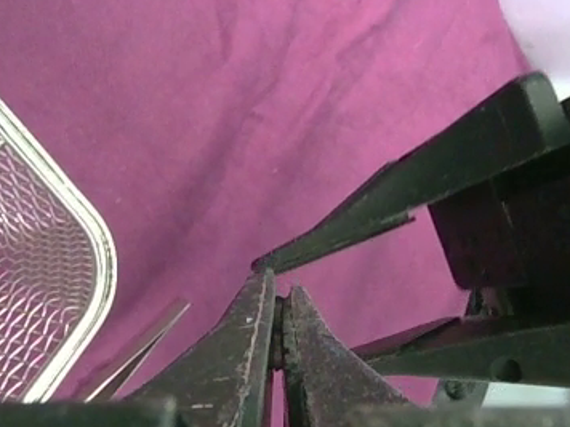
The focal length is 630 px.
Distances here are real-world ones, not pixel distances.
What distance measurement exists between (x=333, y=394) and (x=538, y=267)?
0.138 metres

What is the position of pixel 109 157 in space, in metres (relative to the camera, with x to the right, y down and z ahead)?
(-0.075, -0.024, 0.270)

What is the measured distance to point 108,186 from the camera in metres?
0.269

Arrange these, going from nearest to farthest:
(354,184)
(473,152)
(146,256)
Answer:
(473,152) → (146,256) → (354,184)

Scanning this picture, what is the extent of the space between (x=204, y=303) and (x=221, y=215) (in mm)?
46

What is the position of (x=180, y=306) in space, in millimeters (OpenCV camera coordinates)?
(-50, 44, 299)

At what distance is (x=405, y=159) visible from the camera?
0.659 feet

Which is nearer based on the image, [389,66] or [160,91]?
[160,91]

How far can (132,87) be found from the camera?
0.280 meters

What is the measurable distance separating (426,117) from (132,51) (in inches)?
11.49

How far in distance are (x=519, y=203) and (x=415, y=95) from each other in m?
0.312

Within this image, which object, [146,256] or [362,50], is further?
[362,50]

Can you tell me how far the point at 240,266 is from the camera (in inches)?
13.21

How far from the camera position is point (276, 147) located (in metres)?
0.357

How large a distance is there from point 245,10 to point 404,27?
18.0 cm

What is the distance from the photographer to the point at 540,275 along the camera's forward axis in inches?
7.74

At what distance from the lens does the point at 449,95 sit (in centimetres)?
54.0

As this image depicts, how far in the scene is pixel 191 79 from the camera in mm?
307

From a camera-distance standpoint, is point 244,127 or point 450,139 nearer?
point 450,139

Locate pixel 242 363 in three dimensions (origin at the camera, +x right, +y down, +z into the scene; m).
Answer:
(-0.006, 0.022, 0.092)

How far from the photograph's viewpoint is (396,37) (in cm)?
46.6

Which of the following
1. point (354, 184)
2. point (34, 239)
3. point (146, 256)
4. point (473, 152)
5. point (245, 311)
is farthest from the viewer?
point (354, 184)

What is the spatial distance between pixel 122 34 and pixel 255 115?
0.090 m
